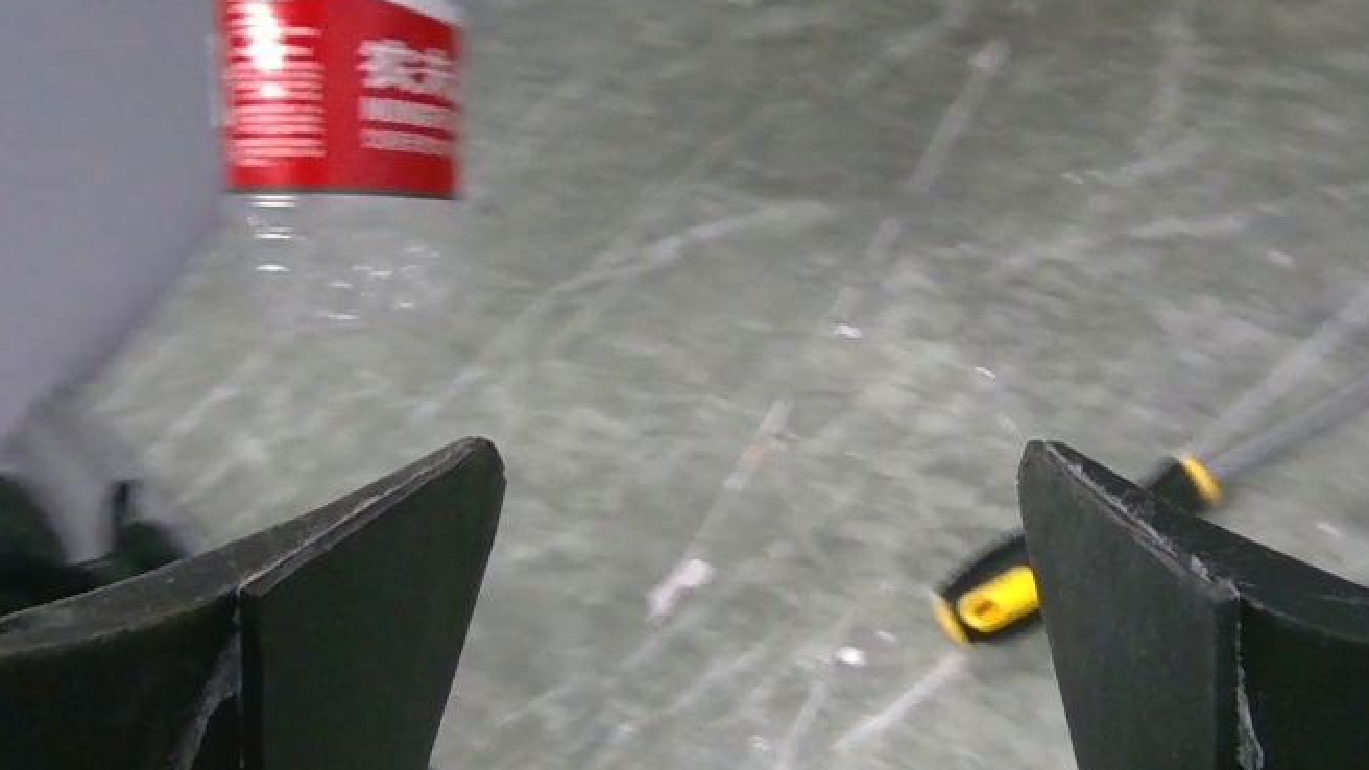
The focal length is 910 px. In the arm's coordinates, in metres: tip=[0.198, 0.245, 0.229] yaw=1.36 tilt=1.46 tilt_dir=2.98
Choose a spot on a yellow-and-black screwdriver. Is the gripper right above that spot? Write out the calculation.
Yellow-and-black screwdriver: pixel (983, 602)
Where the gripper would land: (1038, 708)
Gap right in the image ≈ -0.008 m
Gap up in the image ≈ 0.030 m
Image right, in the arm's axes = (cos(yaw), sin(yaw)) = (cos(1.36), sin(1.36)) = (0.209, 0.978)
Image up, in the arm's axes = (-sin(yaw), cos(yaw)) = (-0.978, 0.209)
Move = gap right × image right + gap up × image up = -0.008 × (0.209, 0.978) + 0.030 × (-0.978, 0.209) = (-0.031, -0.002) m
Target = tip + move = (0.198, 0.245) + (-0.031, -0.002) = (0.167, 0.243) m
Length of the move = √((-0.031)² + (-0.002)²) = 0.031 m
Lined up (within 0.02 m)? 0.031 ≥ 0.02, so no
